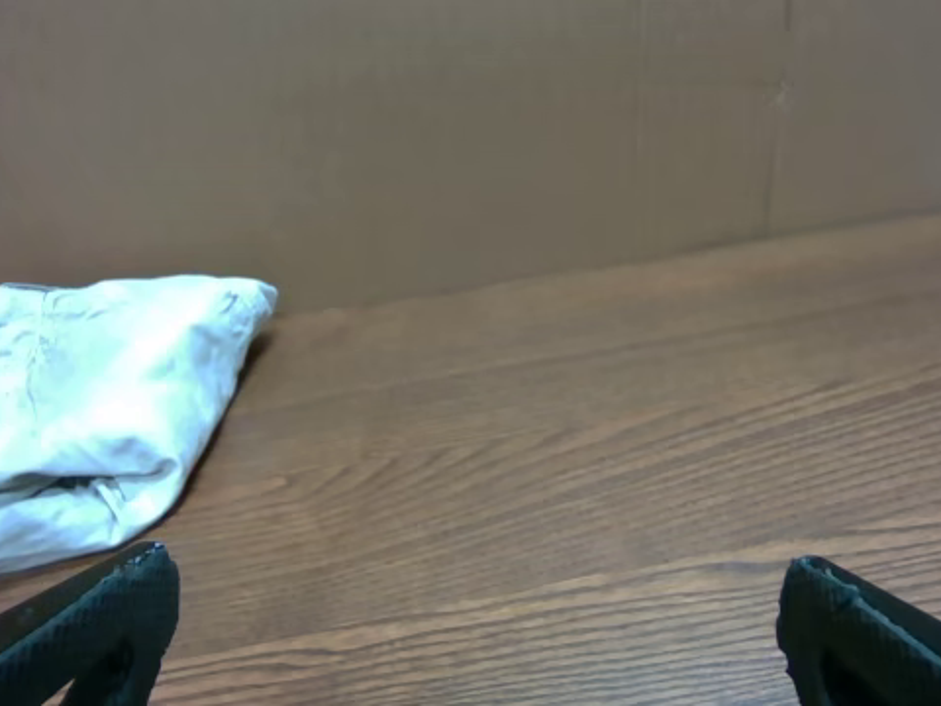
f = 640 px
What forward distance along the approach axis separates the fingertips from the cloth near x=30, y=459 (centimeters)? 22.0 centimeters
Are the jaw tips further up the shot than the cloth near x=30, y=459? no
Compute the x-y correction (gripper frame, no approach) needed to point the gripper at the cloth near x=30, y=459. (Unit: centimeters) left by 25.3 centimeters, down by 13.6 centimeters
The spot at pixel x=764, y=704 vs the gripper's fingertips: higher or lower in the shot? lower
